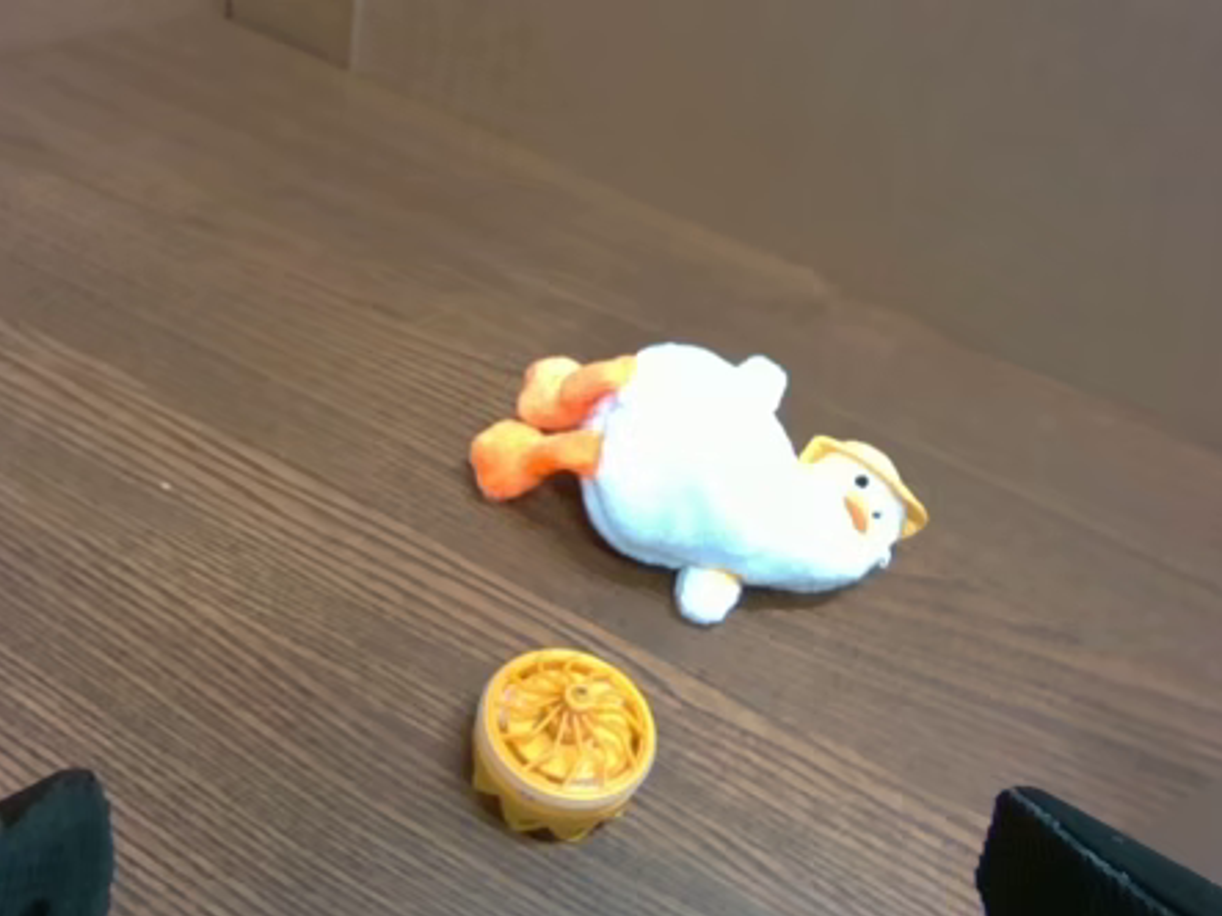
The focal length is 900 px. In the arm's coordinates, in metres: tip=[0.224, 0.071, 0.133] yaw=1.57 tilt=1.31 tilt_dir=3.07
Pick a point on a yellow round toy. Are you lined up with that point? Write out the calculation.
Yellow round toy: at (564, 718)
Spot straight below the gripper: below the picture
Error right in the picture ≈ 0.036 m
Error up in the picture ≈ 0.098 m
Picture right, in the arm's axes = (cos(yaw), sin(yaw)) = (cos(1.57), sin(1.57)) = (0.001, 1.000)
Picture up, in the arm's axes = (-sin(yaw), cos(yaw)) = (-1.000, 0.001)
Move = error right × picture right + error up × picture up = 0.036 × (0.001, 1.000) + 0.098 × (-1.000, 0.001) = (-0.098, 0.036) m
Goal = tip + move = (0.224, 0.071) + (-0.098, 0.036) = (0.126, 0.107) m
Length of the move = √((-0.098)² + 0.036²) = 0.104 m
Lined up (within 0.02 m)? 0.104 ≥ 0.02, so no
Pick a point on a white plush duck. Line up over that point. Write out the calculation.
White plush duck: at (735, 511)
Spot straight below the gripper: below the picture
Error right in the picture ≈ 0.093 m
Error up in the picture ≈ 0.180 m
Picture right, in the arm's axes = (cos(yaw), sin(yaw)) = (cos(1.57), sin(1.57)) = (0.001, 1.000)
Picture up, in the arm's axes = (-sin(yaw), cos(yaw)) = (-1.000, 0.001)
Move = error right × picture right + error up × picture up = 0.093 × (0.001, 1.000) + 0.180 × (-1.000, 0.001) = (-0.180, 0.093) m
Goal = tip + move = (0.224, 0.071) + (-0.180, 0.093) = (0.044, 0.164) m
Length of the move = √((-0.180)² + 0.093²) = 0.203 m
Lined up already (within 0.02 m)? 0.203 ≥ 0.02, so no
